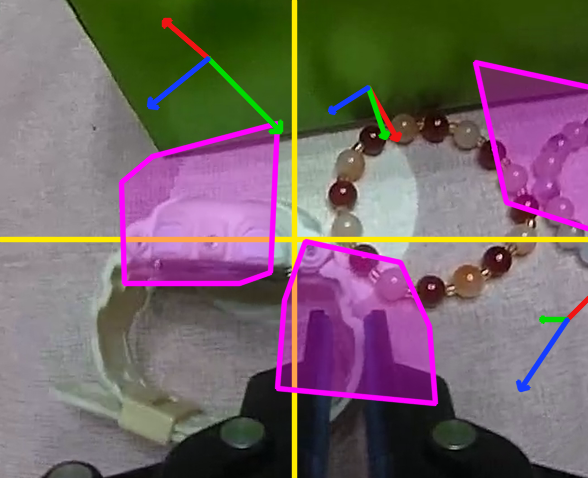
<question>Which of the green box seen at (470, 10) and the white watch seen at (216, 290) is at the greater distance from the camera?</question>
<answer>Comparing the white watch seen at (216, 290) and the green box seen at (470, 10), the more distant object is the white watch.</answer>
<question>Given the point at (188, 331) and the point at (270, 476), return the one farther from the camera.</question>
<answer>Out of the point at (188, 331) and the point at (270, 476), the one further from the camera is the point at (188, 331).</answer>
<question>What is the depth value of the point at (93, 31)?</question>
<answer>The point at (93, 31) lies at roughly 11.3 cm from the camera.</answer>
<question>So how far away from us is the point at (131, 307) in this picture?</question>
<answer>The estimated depth of the point at (131, 307) from the camera is 14.1 cm.</answer>
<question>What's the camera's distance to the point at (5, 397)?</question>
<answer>In this image, the depth of the point at (5, 397) is roughly 14.7 cm.</answer>
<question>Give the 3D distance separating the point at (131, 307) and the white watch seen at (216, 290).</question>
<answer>The segment joining the point at (131, 307) and the white watch seen at (216, 290) has a length of 2.4 cm.</answer>
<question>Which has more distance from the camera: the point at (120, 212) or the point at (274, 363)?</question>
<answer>Measured from the camera, the farther of the point at (274, 363) and the point at (120, 212) is the point at (120, 212).</answer>
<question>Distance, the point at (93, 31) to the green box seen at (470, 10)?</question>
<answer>The direct distance between the point at (93, 31) and the green box seen at (470, 10) works out to 8.8 cm.</answer>
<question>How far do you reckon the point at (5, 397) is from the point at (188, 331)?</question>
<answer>A straight line from the point at (5, 397) to the point at (188, 331) would be 6.3 cm long.</answer>
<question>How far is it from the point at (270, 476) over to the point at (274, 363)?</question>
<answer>The Euclidean distance from the point at (270, 476) to the point at (274, 363) measures 6.6 cm.</answer>
